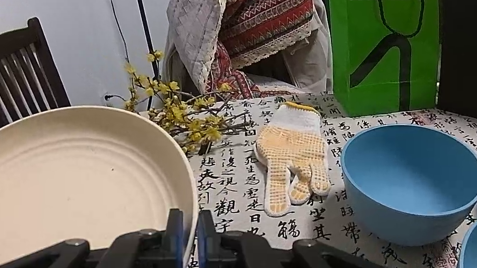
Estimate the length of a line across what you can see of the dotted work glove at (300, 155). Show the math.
Physical size ≈ 8.7 cm
Endpoints: (260, 163), (326, 151)
Size in the image = √((326 - 260)² + (163 - 151)²) = 67 px
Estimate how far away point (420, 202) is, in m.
0.297
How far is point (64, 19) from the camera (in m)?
1.368
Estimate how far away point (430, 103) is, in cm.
46.7
